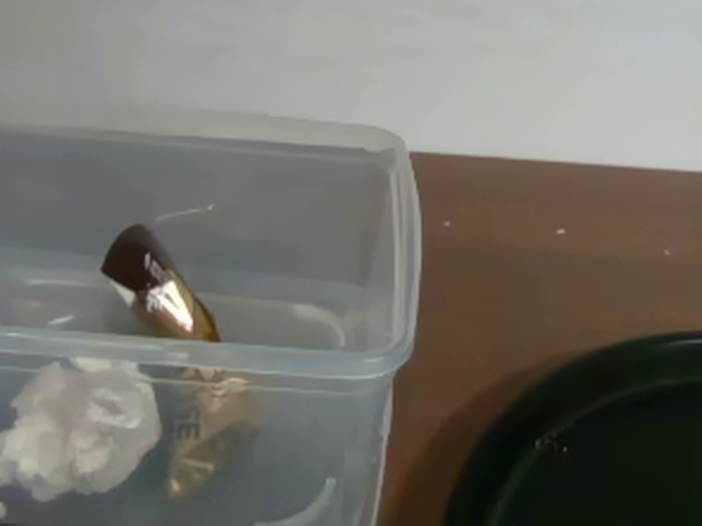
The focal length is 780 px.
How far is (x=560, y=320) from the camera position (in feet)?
1.459

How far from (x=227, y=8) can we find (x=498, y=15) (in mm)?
204

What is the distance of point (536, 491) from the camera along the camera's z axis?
12.76 inches

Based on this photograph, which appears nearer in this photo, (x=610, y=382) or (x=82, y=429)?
(x=82, y=429)

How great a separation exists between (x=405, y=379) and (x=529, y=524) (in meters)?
0.102

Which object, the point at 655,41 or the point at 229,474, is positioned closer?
the point at 229,474

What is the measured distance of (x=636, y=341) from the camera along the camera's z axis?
39.2 centimetres

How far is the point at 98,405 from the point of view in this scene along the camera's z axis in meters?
0.239

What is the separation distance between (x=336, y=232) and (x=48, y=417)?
0.197m

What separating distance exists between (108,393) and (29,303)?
0.204m

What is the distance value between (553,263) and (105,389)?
0.338m

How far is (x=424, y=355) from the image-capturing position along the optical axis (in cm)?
40.7

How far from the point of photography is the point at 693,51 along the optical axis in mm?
592

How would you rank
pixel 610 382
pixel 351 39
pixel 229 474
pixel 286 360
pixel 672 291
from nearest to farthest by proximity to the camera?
pixel 286 360 < pixel 229 474 < pixel 610 382 < pixel 672 291 < pixel 351 39

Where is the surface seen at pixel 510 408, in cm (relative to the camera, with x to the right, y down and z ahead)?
(7.2, 6.5, 34.6)

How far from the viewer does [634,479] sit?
333mm

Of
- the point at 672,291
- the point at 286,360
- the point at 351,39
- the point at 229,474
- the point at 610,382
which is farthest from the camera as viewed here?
the point at 351,39

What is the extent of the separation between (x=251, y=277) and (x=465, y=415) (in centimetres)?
14.2

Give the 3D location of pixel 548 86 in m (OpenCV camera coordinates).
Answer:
(0.158, -0.141, 0.608)

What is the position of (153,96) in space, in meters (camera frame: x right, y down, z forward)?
(-0.155, -0.131, 0.612)

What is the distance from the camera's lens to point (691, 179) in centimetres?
63.3

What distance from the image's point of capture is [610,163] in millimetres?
641

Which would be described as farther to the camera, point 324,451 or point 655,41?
point 655,41
